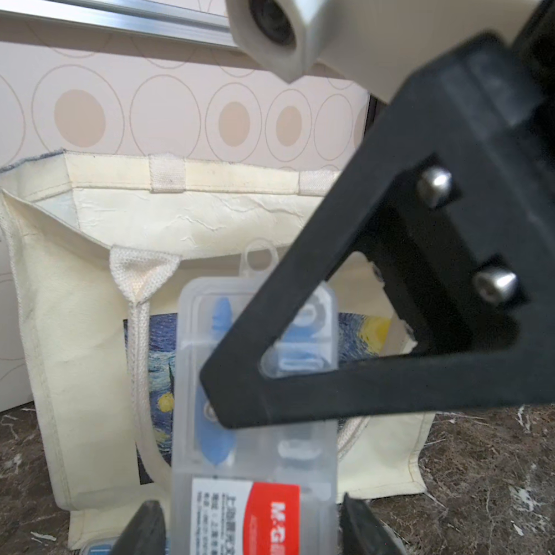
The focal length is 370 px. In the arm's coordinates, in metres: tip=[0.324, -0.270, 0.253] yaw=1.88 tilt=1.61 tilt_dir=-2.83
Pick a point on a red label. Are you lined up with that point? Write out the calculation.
Red label: at (257, 496)
Where the gripper would land if lowered straight down: (251, 520)
Gap right in the picture ≈ 0.001 m
Gap up in the picture ≈ -0.003 m
Picture right, in the arm's axes = (cos(yaw), sin(yaw)) = (cos(1.88), sin(1.88)) = (-0.304, 0.953)
Picture up, in the arm's axes = (-sin(yaw), cos(yaw)) = (-0.953, -0.304)
Move = gap right × picture right + gap up × picture up = 0.001 × (-0.304, 0.953) + (-0.003) × (-0.953, -0.304) = (0.003, 0.002) m
New position = tip + move = (0.324, -0.270) + (0.003, 0.002) = (0.327, -0.268) m
Length of the move = √(0.003² + 0.002²) = 0.004 m
Lined up (within 0.02 m)? 0.004 < 0.02, so yes
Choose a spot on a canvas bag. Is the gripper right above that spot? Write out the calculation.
Canvas bag: at (69, 324)
Where the gripper would land if lowered straight down: (251, 520)
Gap right in the picture ≈ -0.118 m
Gap up in the picture ≈ 0.154 m
Picture right, in the arm's axes = (cos(yaw), sin(yaw)) = (cos(1.88), sin(1.88)) = (-0.304, 0.953)
Picture up, in the arm's axes = (-sin(yaw), cos(yaw)) = (-0.953, -0.304)
Move = gap right × picture right + gap up × picture up = -0.118 × (-0.304, 0.953) + 0.154 × (-0.953, -0.304) = (-0.111, -0.159) m
New position = tip + move = (0.324, -0.270) + (-0.111, -0.159) = (0.213, -0.429) m
Length of the move = √((-0.111)² + (-0.159)²) = 0.194 m
Lined up (within 0.02 m)? 0.194 ≥ 0.02, so no
